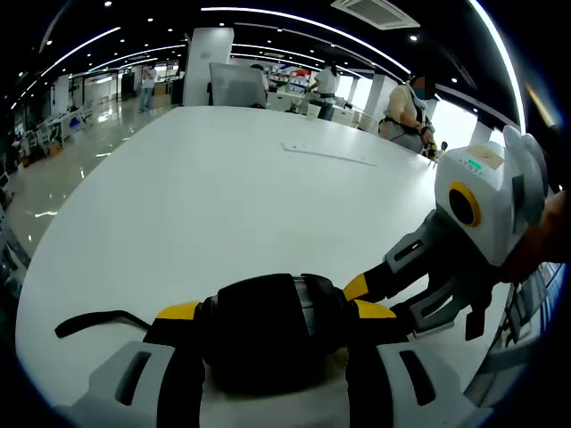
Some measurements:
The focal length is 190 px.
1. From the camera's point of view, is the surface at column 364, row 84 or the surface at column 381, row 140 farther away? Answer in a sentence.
I think the surface at column 364, row 84.
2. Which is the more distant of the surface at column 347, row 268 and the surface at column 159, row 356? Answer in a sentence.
The surface at column 347, row 268 is further.
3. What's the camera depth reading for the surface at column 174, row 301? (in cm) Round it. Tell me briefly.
Roughly 13 cm from the viewpoint.
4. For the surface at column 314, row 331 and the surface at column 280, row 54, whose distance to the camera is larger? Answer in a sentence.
The surface at column 280, row 54 is the more distant one.
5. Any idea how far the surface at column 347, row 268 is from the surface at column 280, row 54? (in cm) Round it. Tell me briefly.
Straight line: 663 cm.
